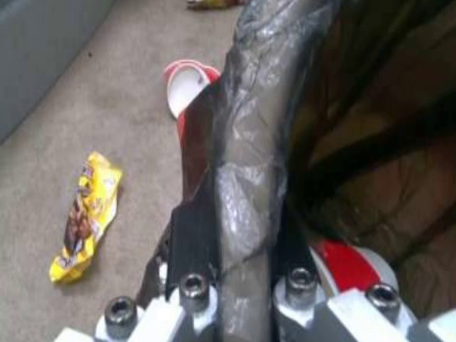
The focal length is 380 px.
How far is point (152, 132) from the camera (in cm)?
76.2
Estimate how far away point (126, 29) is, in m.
0.990
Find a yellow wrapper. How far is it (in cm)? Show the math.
Position in the image: (92, 212)
Endpoints: (68, 215), (106, 227)
Size in pixels = √((106 − 68)² + (227 − 215)²) = 40 px
True size ≈ 5.9 cm
Distance from the camera = focal length × true size / size in pixels = 380 × 5.9 / 40 = 56.0 cm
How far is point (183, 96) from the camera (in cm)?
76.7
